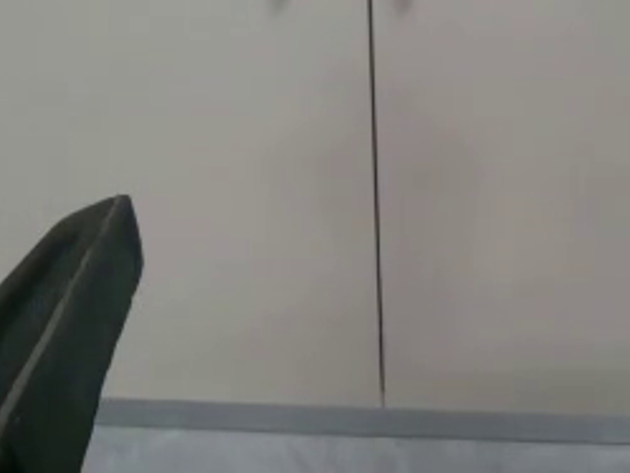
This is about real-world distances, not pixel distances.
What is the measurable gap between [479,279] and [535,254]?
0.052 metres

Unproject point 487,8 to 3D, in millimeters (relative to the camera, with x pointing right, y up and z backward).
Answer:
(116, 150, -540)

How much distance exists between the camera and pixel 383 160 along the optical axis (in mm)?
624

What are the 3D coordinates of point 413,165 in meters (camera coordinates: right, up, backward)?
(0.078, 0.054, -0.623)

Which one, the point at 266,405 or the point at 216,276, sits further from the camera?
the point at 266,405

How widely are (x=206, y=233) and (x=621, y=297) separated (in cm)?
35.2

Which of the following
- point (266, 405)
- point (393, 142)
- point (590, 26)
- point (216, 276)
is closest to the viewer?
point (590, 26)

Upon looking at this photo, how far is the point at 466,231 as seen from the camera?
65.7cm

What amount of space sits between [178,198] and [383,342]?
0.740 feet

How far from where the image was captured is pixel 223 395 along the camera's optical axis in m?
0.810

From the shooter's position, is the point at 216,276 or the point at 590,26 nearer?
the point at 590,26

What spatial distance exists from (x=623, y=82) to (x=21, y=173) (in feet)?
1.509

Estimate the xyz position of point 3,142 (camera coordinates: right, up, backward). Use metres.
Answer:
(-0.232, 0.071, -0.654)

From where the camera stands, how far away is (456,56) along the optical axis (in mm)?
564

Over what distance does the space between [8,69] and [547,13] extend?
0.380m

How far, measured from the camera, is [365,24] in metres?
0.558

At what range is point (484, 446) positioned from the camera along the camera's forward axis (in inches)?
33.86

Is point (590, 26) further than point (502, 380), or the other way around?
point (502, 380)

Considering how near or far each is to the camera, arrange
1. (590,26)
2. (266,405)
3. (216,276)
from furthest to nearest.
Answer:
(266,405), (216,276), (590,26)

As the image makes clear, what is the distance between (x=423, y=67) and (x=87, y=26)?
0.762 feet

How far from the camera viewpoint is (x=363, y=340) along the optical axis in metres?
0.746

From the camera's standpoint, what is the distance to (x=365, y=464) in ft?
2.818

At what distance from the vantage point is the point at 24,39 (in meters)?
0.596
